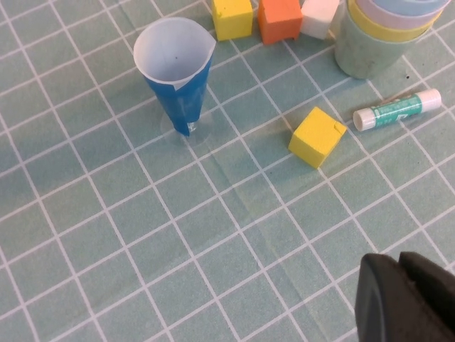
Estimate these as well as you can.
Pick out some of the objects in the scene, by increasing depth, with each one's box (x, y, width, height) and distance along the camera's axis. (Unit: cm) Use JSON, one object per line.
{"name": "blue cup", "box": [134, 18, 82, 118], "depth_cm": 34.4}
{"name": "pink cup", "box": [356, 0, 88, 30], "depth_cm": 34.8}
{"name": "yellow cup", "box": [348, 0, 91, 42], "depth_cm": 36.4}
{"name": "yellow cube", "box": [289, 108, 58, 60], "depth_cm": 38.2}
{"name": "green cup", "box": [335, 8, 90, 71], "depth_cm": 40.3}
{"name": "glue stick", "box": [353, 89, 88, 42], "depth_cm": 41.5}
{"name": "orange cube", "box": [258, 0, 45, 44], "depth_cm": 42.4}
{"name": "yellow cube", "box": [212, 0, 41, 41], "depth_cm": 42.5}
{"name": "white cube", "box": [301, 0, 38, 39], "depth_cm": 43.2}

